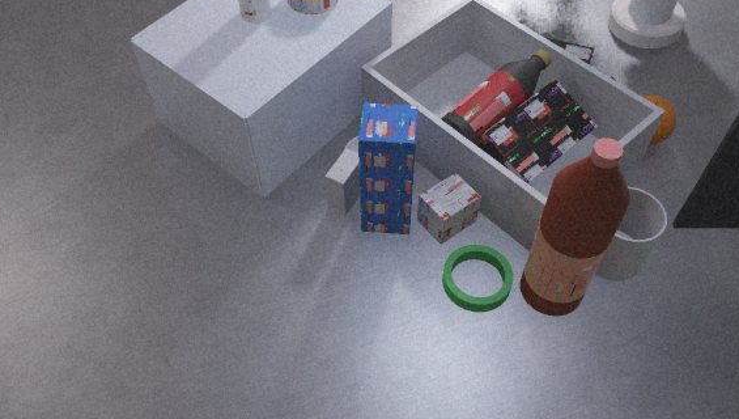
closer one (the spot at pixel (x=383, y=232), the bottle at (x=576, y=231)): bottle at (x=576, y=231)
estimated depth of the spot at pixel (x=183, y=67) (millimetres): 1034
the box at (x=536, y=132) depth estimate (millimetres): 1089
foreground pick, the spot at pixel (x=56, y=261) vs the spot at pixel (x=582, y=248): spot at pixel (x=582, y=248)
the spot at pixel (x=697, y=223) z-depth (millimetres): 919
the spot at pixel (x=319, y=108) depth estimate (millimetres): 1111
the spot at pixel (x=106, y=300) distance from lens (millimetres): 1021
